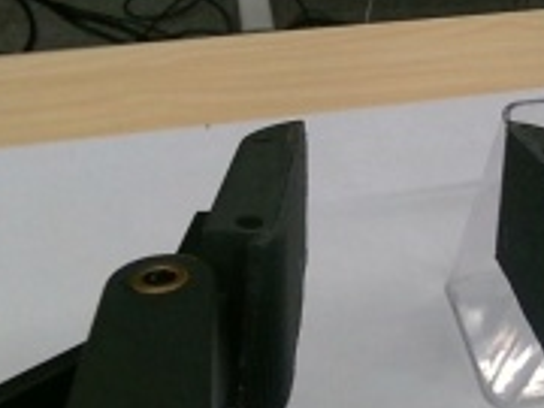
Q: Depth reading at the spot at pixel x=512, y=312?
A: 265 millimeters.
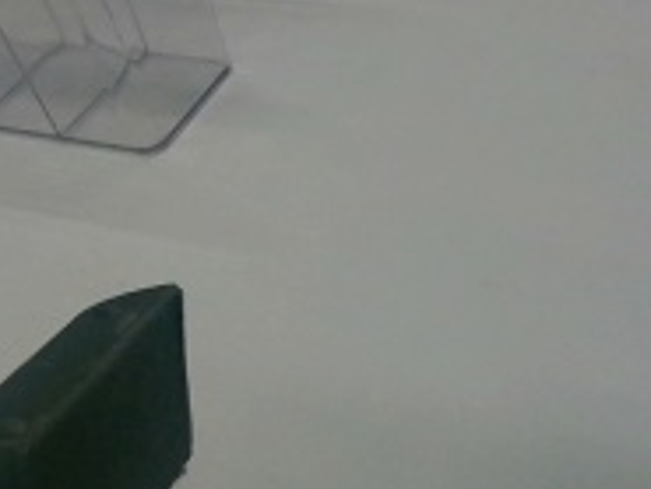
Q: Depth reading at the spot at pixel x=149, y=174?
A: 279 millimeters.
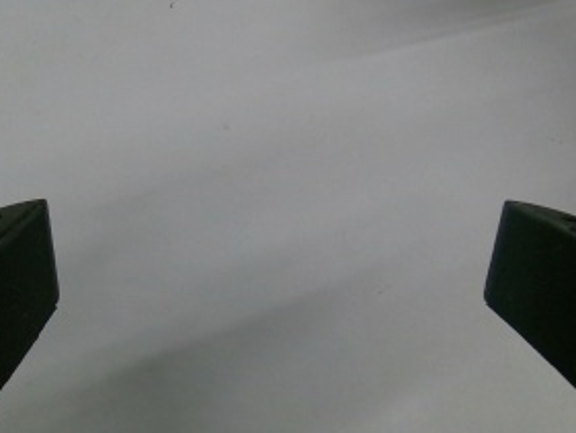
Q: Depth reading at the spot at pixel x=499, y=399?
A: 149 millimeters.
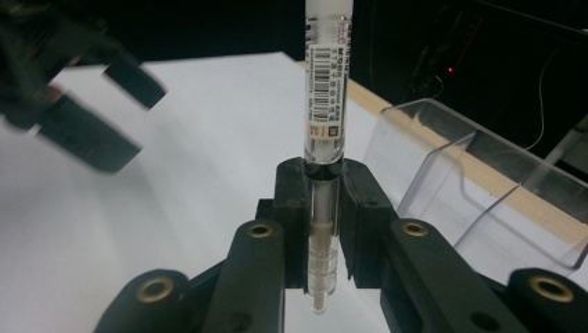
Q: Depth reading at the spot at pixel x=476, y=249?
A: 170 millimeters.
